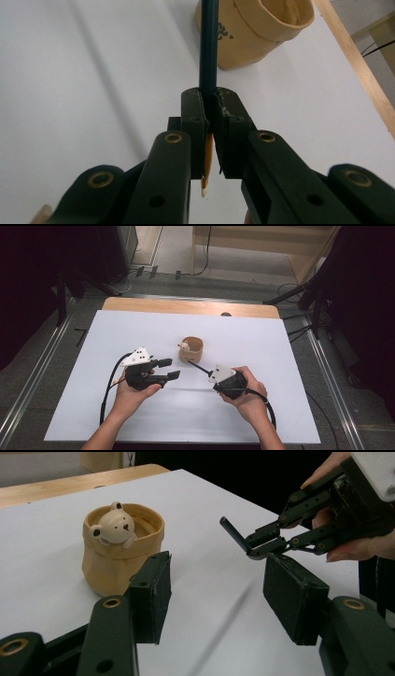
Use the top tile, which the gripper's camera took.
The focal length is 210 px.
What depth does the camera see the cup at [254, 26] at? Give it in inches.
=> The cup at [254, 26] sits about 6.3 inches away.
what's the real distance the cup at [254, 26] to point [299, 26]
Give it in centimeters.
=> My estimate is 3.4 centimeters.
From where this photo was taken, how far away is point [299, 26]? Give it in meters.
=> Roughly 0.158 meters from the viewpoint.
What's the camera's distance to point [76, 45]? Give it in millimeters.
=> Approximately 162 millimeters.
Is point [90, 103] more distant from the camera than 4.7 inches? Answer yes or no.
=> Yes
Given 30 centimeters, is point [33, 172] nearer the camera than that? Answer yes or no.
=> Yes
